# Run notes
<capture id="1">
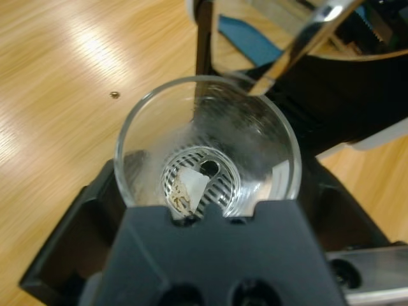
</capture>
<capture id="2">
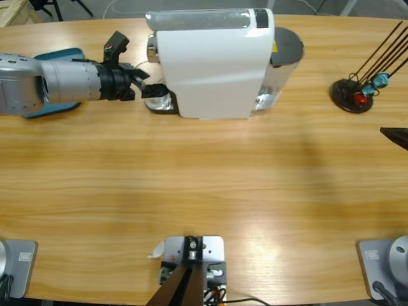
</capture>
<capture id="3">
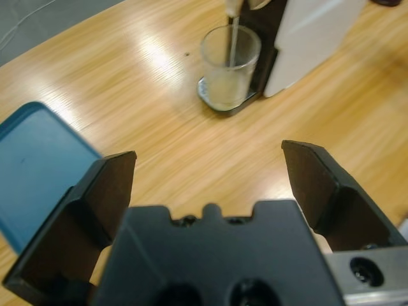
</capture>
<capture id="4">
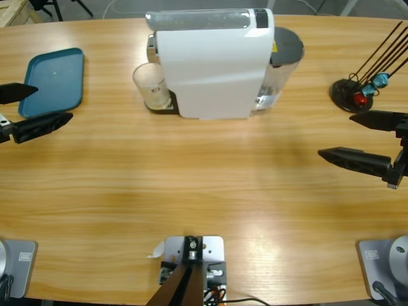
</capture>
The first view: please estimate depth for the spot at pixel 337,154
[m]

0.211 metres.

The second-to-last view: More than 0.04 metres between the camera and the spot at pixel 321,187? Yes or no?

Yes.

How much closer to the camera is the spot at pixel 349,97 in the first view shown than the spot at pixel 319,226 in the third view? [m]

0.021 metres.

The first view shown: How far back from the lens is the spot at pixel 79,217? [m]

0.071 metres.

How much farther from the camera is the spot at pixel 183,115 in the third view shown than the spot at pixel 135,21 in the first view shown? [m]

0.098 metres.

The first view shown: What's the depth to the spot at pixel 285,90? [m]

0.079 metres.

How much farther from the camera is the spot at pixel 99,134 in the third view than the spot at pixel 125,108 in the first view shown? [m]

0.127 metres.

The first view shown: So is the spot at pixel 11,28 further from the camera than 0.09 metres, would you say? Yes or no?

Yes.

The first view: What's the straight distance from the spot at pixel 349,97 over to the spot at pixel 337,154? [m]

0.176 metres.

